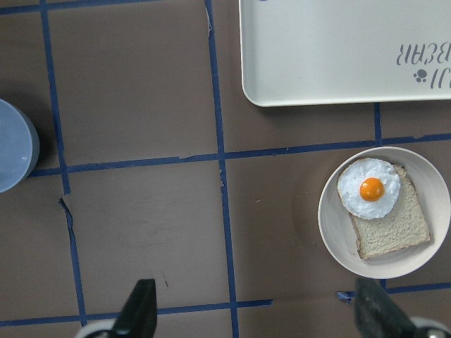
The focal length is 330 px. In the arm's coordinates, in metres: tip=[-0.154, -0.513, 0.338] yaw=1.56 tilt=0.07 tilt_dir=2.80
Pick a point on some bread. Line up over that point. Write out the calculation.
Bread: at (403, 229)
Going straight down, the gripper lands at: (232, 196)
Offset right in the picture ~ 0.255 m
Offset up in the picture ~ -0.053 m
Picture right, in the arm's axes = (cos(yaw), sin(yaw)) = (cos(1.56), sin(1.56)) = (0.011, 1.000)
Picture up, in the arm's axes = (-sin(yaw), cos(yaw)) = (-1.000, 0.011)
Move = offset right * picture right + offset up * picture up = 0.255 * (0.011, 1.000) + (-0.053) * (-1.000, 0.011) = (0.056, 0.254) m
Goal = tip + move = (-0.154, -0.513) + (0.056, 0.254) = (-0.098, -0.259) m
Distance to move = sqrt(0.056**2 + 0.254**2) = 0.260 m
Lined up already (within 0.02 m)? 0.260 >= 0.02, so no
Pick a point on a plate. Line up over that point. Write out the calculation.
Plate: at (339, 236)
Going straight down, the gripper lands at: (232, 196)
Offset right in the picture ~ 0.161 m
Offset up in the picture ~ -0.064 m
Picture right, in the arm's axes = (cos(yaw), sin(yaw)) = (cos(1.56), sin(1.56)) = (0.011, 1.000)
Picture up, in the arm's axes = (-sin(yaw), cos(yaw)) = (-1.000, 0.011)
Move = offset right * picture right + offset up * picture up = 0.161 * (0.011, 1.000) + (-0.064) * (-1.000, 0.011) = (0.066, 0.160) m
Goal = tip + move = (-0.154, -0.513) + (0.066, 0.160) = (-0.088, -0.353) m
Distance to move = sqrt(0.066**2 + 0.160**2) = 0.173 m
Lined up already (within 0.02 m)? 0.173 >= 0.02, so no
